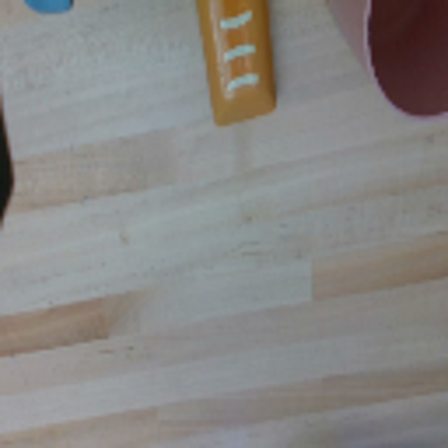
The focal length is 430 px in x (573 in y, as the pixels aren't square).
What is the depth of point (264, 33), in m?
0.29
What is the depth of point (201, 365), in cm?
39.7
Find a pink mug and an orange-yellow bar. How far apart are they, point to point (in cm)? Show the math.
Pink mug: at (414, 54), depth ≈ 26.9 cm
Orange-yellow bar: at (239, 61), depth ≈ 28.4 cm
Offset across the image ≈ 10.7 cm
Depth offset = 28.4 - 26.9 = 1.5 cm
Distance = √(offset across the image² + depth offset²) = √(10.7² + 1.5²) = 10.8 cm
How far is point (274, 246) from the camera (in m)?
0.35
